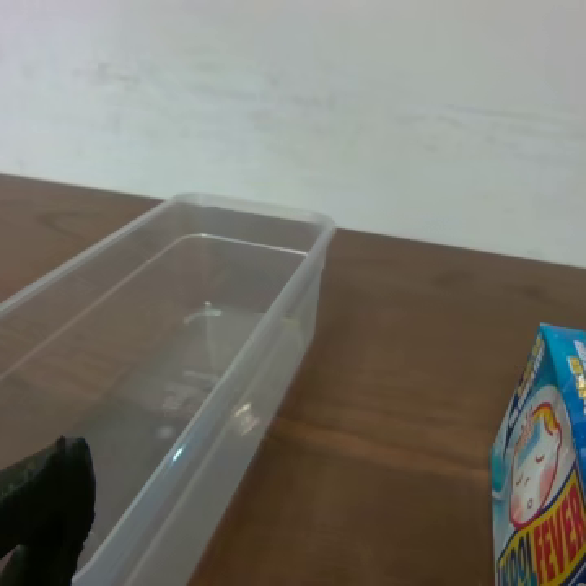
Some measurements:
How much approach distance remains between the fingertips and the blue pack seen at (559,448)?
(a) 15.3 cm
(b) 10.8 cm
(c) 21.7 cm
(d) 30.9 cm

(b)

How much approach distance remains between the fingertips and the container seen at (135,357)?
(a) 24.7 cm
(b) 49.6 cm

(a)

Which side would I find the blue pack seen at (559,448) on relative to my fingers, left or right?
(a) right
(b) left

(a)

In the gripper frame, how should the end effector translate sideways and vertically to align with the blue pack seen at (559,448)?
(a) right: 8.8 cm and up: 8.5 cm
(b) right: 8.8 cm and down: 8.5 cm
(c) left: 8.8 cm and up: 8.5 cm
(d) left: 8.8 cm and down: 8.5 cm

(b)

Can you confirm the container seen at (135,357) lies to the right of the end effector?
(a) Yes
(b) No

(b)

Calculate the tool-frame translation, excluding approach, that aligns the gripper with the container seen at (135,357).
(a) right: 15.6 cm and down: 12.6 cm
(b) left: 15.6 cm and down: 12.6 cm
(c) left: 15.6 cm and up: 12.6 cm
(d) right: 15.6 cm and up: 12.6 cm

(b)

